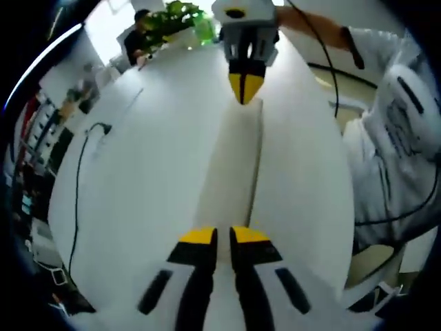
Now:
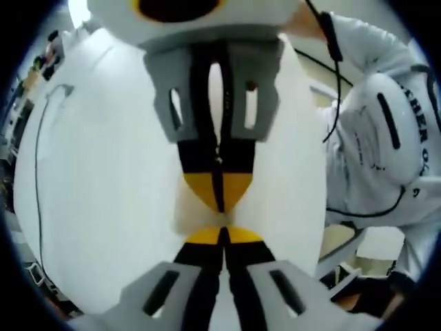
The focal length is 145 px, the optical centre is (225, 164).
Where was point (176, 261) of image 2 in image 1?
on the gripper
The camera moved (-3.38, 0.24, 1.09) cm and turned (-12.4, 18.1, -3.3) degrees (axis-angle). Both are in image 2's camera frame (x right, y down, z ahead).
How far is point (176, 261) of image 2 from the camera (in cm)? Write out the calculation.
In image 1: it moves with the camera, so can't triangulate
Depth by eye ≈ 5.8 cm
